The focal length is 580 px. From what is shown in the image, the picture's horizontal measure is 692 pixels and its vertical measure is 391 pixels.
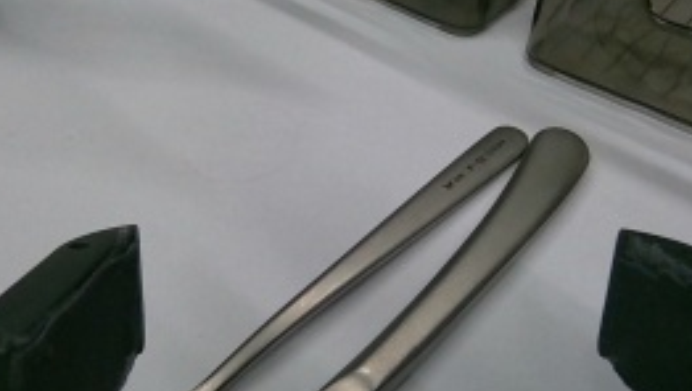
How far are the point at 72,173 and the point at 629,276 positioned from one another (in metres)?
0.162

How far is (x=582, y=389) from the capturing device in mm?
132

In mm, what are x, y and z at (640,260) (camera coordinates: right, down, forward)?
(44, 10, 88)

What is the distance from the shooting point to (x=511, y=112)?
19.7cm

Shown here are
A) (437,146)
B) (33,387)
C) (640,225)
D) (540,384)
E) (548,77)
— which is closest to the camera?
(33,387)

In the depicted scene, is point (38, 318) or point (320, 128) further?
point (320, 128)

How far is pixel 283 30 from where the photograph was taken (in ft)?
0.768

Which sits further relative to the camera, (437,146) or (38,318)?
(437,146)

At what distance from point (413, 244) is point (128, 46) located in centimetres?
14.8

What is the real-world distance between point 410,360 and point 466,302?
2.1 cm

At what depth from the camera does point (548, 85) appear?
0.675 ft

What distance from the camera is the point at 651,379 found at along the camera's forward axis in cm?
8.6

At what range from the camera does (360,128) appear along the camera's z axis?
19.3 centimetres

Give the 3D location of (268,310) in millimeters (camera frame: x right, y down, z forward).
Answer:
(-20, 30, 147)

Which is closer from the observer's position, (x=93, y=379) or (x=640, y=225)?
(x=93, y=379)

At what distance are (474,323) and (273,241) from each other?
58 mm

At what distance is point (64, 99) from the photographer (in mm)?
208

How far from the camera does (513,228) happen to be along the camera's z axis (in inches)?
6.22

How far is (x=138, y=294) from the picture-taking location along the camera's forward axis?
0.087m

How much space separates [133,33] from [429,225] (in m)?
0.154

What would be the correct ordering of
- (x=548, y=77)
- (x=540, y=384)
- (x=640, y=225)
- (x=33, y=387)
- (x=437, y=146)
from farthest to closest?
(x=548, y=77) > (x=437, y=146) > (x=640, y=225) > (x=540, y=384) > (x=33, y=387)

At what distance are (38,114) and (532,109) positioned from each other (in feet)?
0.571

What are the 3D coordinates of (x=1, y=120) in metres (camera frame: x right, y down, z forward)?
(-0.125, -0.027, 0.200)
